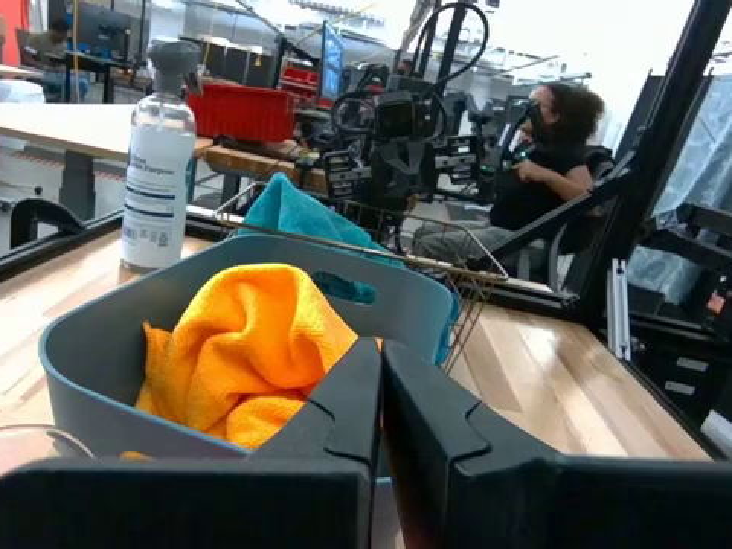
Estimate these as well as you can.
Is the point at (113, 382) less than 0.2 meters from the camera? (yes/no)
no

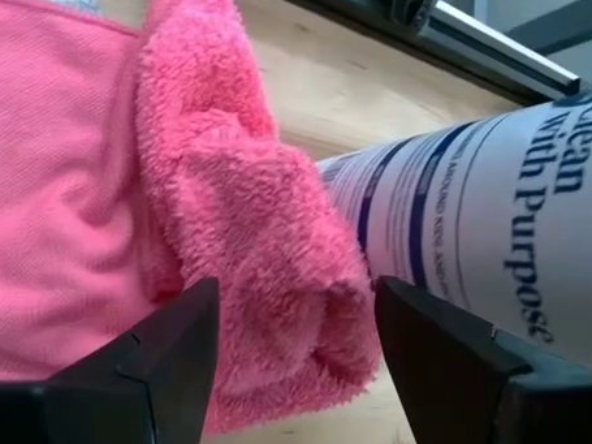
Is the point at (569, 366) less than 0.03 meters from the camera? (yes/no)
no

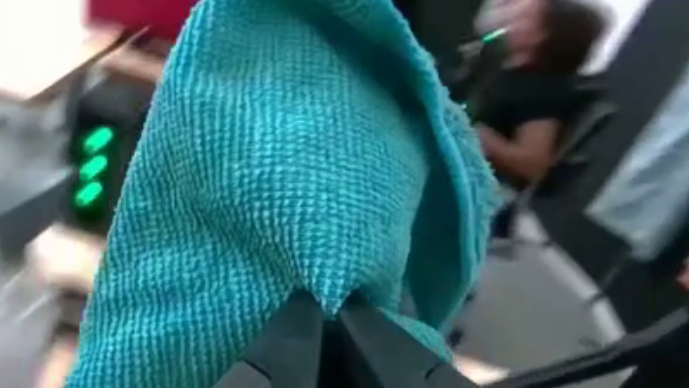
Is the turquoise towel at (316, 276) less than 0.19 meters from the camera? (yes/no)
yes

